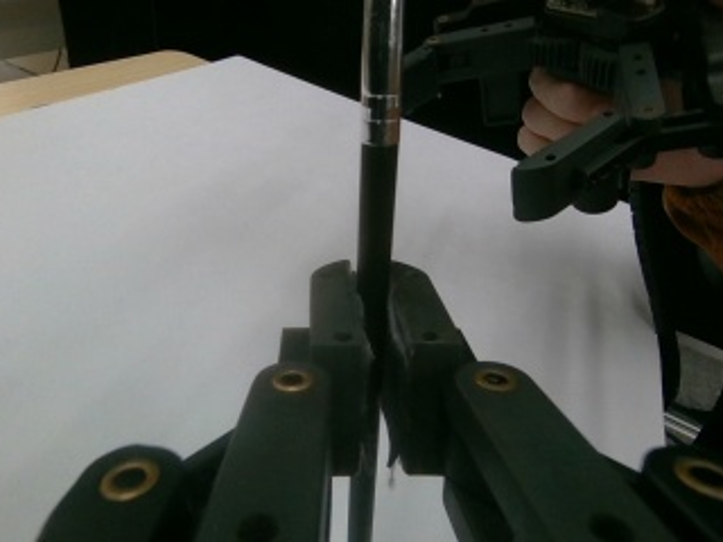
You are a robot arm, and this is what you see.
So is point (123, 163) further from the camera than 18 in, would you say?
No

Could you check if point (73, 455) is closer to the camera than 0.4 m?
Yes

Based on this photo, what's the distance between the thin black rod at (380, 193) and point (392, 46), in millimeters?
23 mm

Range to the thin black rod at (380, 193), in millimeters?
84 mm

